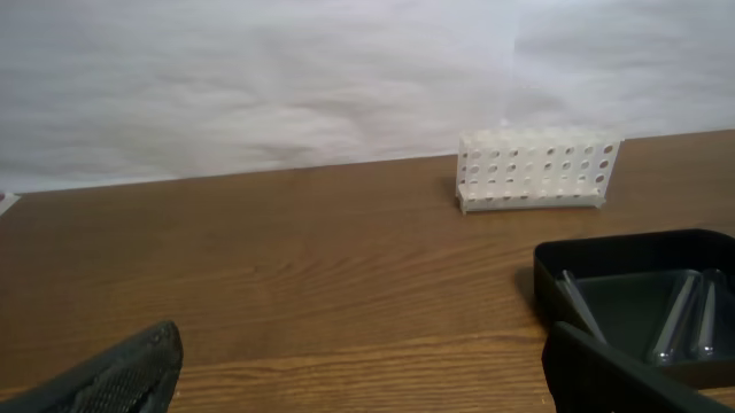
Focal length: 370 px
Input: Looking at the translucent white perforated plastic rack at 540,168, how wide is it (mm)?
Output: 101 mm
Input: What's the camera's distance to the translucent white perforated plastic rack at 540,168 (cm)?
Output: 46.2 cm
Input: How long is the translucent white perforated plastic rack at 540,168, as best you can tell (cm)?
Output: 19.4 cm
